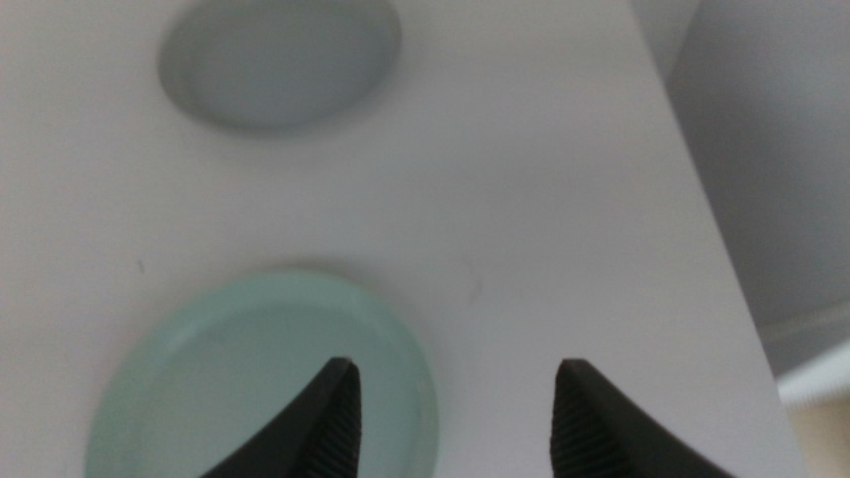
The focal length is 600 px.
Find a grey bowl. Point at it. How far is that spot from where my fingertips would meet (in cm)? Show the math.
Where the fingertips would meet: at (458, 397), depth ~ 11.9 cm
Grey bowl: at (278, 60), depth ~ 45.5 cm
Forward = object depth - fingertip depth = 45.5 - 11.9 = 33.6 cm
Right of the fingertips ~ -11.8 cm
Down from the fingertips ~ -16.6 cm
Total distance = sqrt(forward**2 + right**2 + down**2) = sqrt(33.6**2 + (-11.8)**2 + (-16.6)**2) = 39.3 cm
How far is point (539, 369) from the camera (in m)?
0.348
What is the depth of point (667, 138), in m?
0.415
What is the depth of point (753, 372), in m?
0.345
